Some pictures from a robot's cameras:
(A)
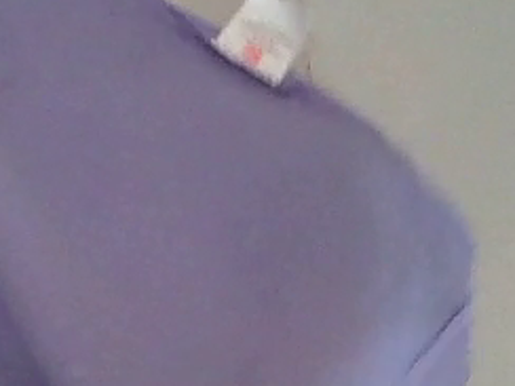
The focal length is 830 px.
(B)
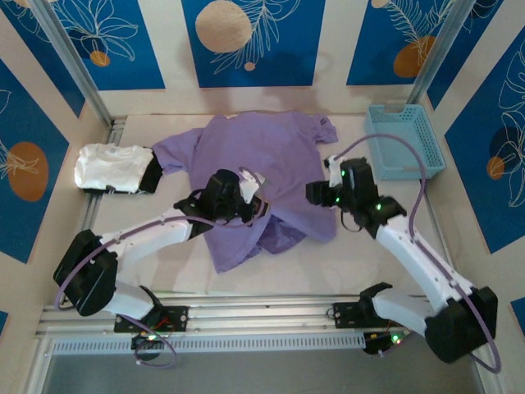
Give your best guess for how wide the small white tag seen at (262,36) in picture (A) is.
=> About 3.1 cm.
